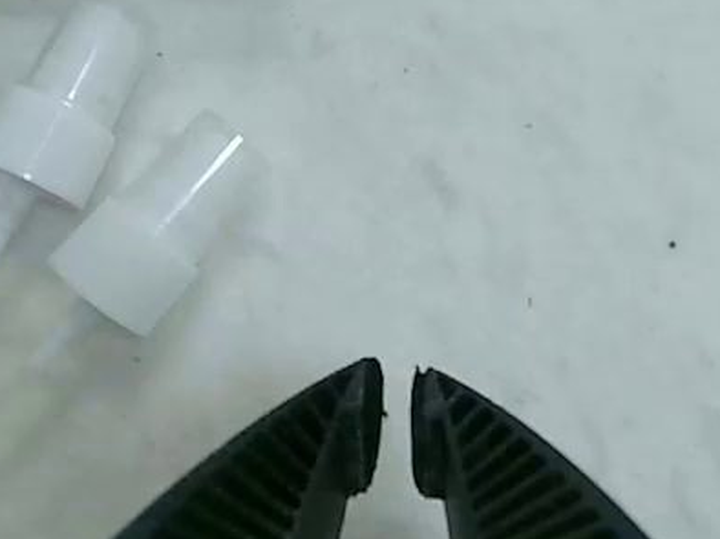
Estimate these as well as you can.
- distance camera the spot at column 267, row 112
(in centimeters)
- about 17.9 centimeters
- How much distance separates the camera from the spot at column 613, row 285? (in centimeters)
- about 15.2 centimeters
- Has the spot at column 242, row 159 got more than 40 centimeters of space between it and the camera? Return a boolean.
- false
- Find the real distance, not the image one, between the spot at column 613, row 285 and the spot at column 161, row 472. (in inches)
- about 3.8 inches
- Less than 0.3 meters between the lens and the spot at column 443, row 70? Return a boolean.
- true
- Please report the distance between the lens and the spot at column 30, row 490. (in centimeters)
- about 17.2 centimeters
